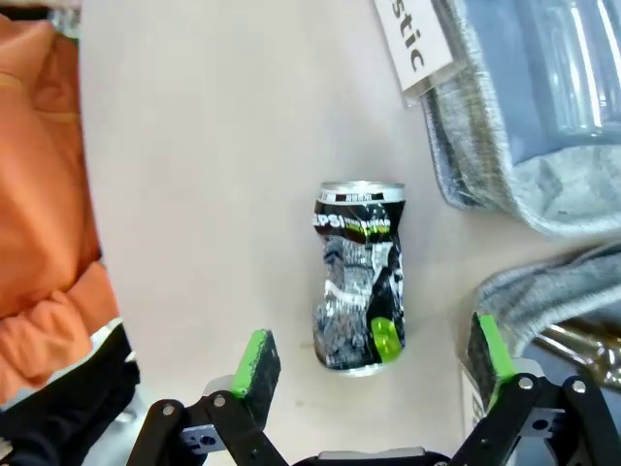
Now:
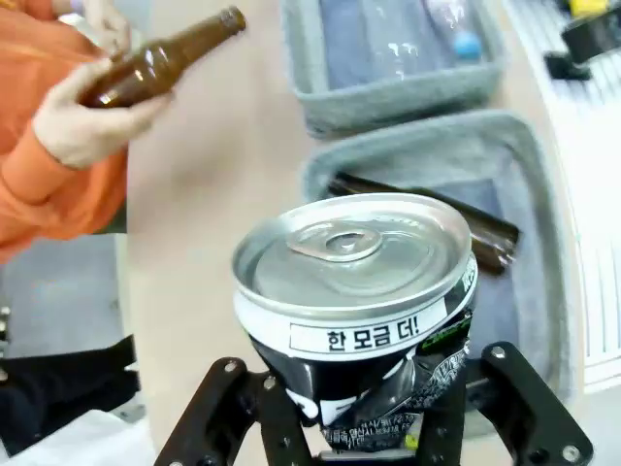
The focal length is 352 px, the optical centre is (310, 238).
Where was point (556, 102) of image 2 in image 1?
out of view
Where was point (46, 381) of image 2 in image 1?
[50, 426]
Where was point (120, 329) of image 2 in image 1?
hidden
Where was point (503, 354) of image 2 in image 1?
on the gripper
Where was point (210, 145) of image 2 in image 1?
[246, 201]
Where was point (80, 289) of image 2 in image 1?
hidden
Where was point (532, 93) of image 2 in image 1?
out of view
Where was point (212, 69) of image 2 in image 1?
[223, 44]
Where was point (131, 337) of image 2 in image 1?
[119, 326]
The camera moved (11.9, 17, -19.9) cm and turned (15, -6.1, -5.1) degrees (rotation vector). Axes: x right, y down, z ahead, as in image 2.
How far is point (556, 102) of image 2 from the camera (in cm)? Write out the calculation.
Match in image 1: out of view, so can't triangulate
Depth by eye ≈ 44.0 cm
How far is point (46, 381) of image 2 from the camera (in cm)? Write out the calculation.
Match in image 1: (50, 426)
Lens distortion: too large to triangulate
Depth by eye ≈ 77.1 cm
